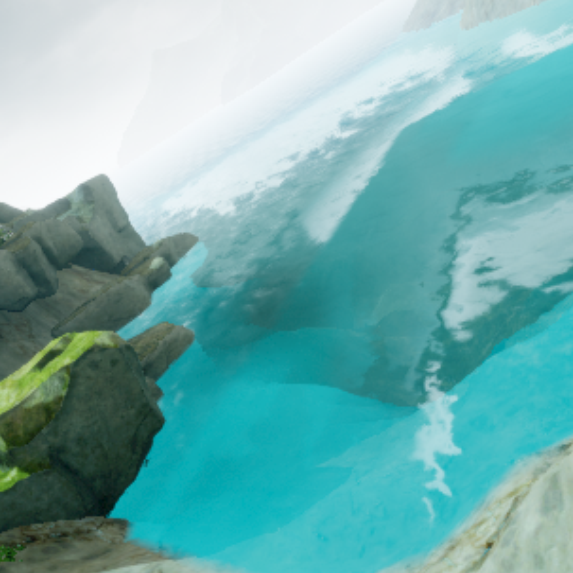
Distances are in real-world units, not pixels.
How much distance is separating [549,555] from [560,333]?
471cm

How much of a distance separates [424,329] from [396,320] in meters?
1.90

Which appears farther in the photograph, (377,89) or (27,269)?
(377,89)

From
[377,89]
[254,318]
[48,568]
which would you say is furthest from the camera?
[377,89]

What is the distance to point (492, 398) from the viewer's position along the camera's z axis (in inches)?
356

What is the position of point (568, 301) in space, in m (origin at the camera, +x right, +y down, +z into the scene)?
(6.08, 0.35, 12.67)

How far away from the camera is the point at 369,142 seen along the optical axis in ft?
179

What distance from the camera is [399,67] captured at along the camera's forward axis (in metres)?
59.2

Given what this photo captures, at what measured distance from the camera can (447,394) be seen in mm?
10844

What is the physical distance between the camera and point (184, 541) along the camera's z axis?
32.5ft

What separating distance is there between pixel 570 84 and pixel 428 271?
455 inches

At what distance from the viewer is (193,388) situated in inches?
681

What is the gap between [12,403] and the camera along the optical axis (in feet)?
37.2

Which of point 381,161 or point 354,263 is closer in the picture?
point 354,263

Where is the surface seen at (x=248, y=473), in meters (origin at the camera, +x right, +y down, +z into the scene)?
(-0.74, 3.83, 12.22)

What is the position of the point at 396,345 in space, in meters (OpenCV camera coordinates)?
(4.34, 2.34, 23.35)

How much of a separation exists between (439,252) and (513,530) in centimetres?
2866

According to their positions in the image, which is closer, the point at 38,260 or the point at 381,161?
the point at 38,260

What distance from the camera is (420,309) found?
25.5 meters

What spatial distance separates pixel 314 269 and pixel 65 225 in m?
13.7

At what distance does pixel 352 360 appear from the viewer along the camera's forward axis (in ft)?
73.3

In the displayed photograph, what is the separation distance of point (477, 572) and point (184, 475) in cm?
901

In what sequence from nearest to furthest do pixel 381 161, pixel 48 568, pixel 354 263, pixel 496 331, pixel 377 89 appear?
1. pixel 48 568
2. pixel 496 331
3. pixel 354 263
4. pixel 381 161
5. pixel 377 89
